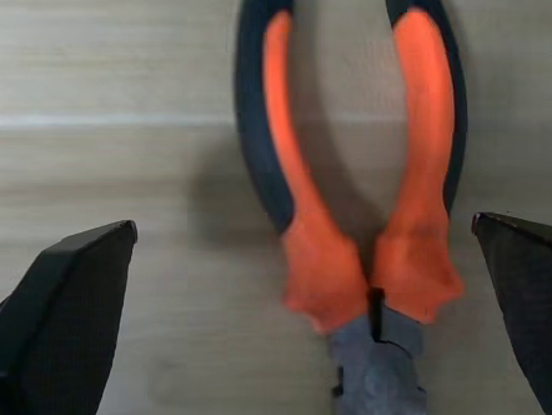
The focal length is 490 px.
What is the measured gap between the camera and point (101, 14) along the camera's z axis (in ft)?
0.451

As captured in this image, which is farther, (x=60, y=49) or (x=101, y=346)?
(x=60, y=49)

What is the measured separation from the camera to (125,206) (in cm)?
13.2

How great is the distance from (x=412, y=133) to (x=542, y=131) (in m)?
0.042

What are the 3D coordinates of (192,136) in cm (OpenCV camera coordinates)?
(-2.3, -2.0, 13.6)

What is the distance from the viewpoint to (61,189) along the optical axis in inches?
5.17

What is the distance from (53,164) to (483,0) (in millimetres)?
136

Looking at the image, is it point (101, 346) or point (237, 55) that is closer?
point (101, 346)

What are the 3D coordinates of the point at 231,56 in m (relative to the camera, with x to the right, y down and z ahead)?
(-0.013, -0.043, 0.140)

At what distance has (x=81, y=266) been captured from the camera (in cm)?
7.7

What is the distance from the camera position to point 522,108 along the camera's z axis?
0.146 meters

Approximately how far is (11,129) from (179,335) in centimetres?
7.3

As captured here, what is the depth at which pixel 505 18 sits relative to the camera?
0.149 m

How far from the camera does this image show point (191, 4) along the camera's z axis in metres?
0.140

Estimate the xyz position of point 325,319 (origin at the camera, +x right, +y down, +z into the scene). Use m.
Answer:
(0.012, 0.027, 0.122)

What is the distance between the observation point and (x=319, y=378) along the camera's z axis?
0.132m

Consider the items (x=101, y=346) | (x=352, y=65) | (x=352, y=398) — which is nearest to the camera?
(x=101, y=346)

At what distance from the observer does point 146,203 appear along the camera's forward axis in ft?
0.436

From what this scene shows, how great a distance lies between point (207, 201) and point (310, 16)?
62 mm

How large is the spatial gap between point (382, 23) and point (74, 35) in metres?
0.090

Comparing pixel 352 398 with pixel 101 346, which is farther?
pixel 352 398

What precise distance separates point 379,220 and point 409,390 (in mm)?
44

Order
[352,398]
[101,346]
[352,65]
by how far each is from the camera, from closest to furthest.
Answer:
[101,346] → [352,398] → [352,65]
